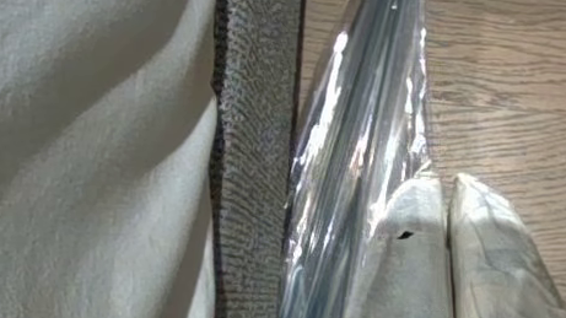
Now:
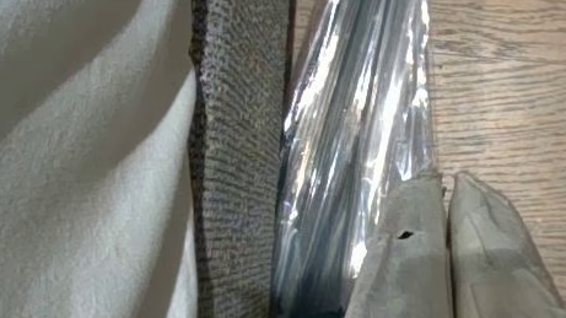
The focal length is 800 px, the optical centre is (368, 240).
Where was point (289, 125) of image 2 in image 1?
[294, 168]
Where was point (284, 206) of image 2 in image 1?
[289, 244]
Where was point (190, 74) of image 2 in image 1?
[212, 101]
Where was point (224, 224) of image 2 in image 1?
[237, 243]
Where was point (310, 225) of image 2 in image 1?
[313, 262]
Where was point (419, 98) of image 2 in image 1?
[417, 144]
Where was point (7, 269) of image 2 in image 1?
[67, 237]
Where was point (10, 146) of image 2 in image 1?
[75, 132]
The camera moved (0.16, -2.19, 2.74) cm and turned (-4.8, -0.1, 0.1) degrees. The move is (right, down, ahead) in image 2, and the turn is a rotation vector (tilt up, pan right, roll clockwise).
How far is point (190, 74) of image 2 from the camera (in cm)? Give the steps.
In image 1: (212, 101)
Lens distortion: small
Corrected for the turn = (212, 101) rotated by (4.8, 0.1, -0.1) degrees = (210, 31)
Shift in y = 31 - 74 = -43 px
Pixels from centre = 31 - 240 = -209 px
Depth = (focal length × move down - pixels from centre × move ahead) / shift = (800 × (-2.19) - (-209) × 2.74) / (-43) = (-1752 - (-572.66)) / (-43) = -1179.34 / (-43) = 27.4 cm
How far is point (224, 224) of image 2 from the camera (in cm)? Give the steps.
In image 1: (237, 243)
Lens distortion: small
Corrected for the turn = (237, 243) rotated by (4.8, 0.1, -0.1) degrees = (238, 176)
Shift in y = 176 - 224 = -48 px
Pixels from centre = 176 - 240 = -64 px
Depth = (focal length × move down - pixels from centre × move ahead) / shift = (800 × (-2.19) - (-64) × 2.74) / (-48) = (-1752 - (-175.36)) / (-48) = -1576.64 / (-48) = 32.8 cm
